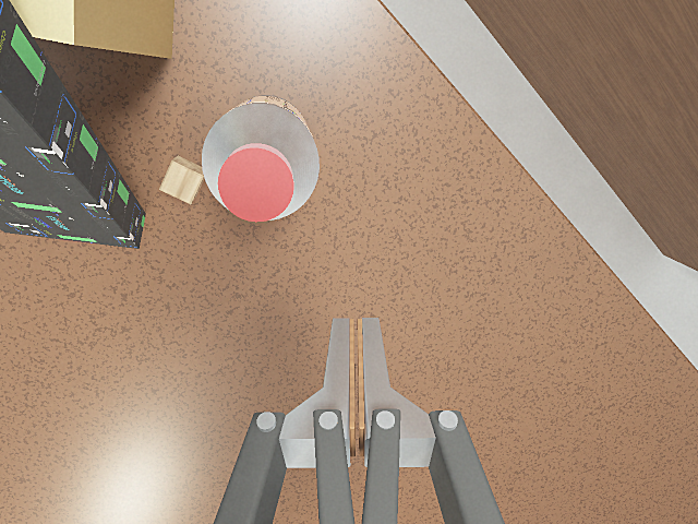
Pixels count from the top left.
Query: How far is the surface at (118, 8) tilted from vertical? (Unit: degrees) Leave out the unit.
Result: 0
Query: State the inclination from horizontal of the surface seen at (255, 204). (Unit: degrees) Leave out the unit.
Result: 0
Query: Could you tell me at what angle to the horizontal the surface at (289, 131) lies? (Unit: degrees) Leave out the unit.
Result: 63
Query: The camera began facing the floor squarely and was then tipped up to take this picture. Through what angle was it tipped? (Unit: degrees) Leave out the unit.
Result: 23
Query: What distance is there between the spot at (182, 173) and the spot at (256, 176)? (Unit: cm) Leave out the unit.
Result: 14.4
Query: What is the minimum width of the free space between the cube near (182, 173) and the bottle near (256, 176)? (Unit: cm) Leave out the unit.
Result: 2.0
